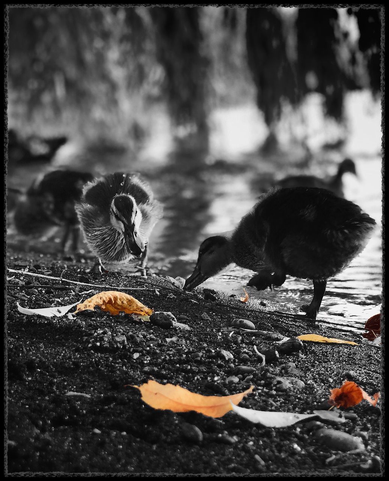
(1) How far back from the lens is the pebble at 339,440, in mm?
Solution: Roughly 533 mm.
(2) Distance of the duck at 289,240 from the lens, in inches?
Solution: 24.9 in, roughly.
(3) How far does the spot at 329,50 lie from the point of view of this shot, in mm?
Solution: 649 mm or so.
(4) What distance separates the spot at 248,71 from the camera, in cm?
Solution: Somewhere near 64.9 cm.
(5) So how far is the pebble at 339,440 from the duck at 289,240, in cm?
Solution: 19.1 cm or so.
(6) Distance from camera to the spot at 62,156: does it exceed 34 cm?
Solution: Yes.
